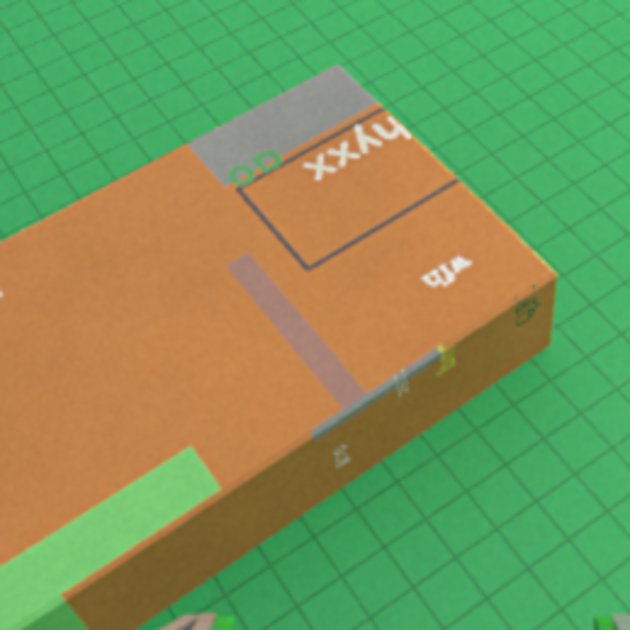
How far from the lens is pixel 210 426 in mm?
177

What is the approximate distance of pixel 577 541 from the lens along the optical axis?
0.602ft

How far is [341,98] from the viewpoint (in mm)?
216

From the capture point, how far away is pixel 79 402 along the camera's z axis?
18.3cm

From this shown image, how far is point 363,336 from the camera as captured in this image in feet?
0.602

